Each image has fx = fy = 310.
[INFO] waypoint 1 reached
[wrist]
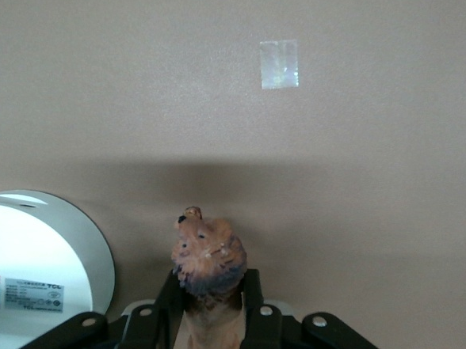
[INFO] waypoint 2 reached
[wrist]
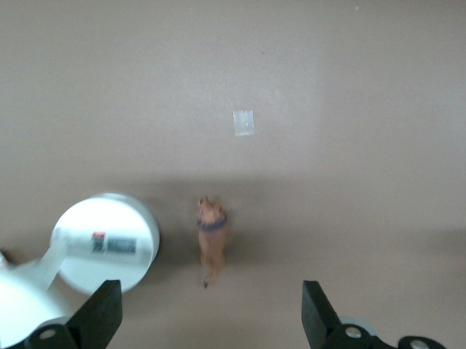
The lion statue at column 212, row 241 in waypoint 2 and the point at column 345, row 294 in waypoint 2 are 206 mm apart.
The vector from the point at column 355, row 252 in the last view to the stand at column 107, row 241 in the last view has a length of 315 mm.
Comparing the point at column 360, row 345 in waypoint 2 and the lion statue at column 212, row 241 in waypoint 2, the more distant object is the lion statue at column 212, row 241 in waypoint 2.
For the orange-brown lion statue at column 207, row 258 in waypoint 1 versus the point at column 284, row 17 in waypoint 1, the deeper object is the point at column 284, row 17 in waypoint 1.
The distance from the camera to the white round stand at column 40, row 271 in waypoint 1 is 180 mm.
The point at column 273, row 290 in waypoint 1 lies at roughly 217 mm from the camera.
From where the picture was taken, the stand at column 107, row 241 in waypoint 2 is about 364 mm away.
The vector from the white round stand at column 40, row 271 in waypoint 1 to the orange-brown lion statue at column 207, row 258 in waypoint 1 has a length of 117 mm.
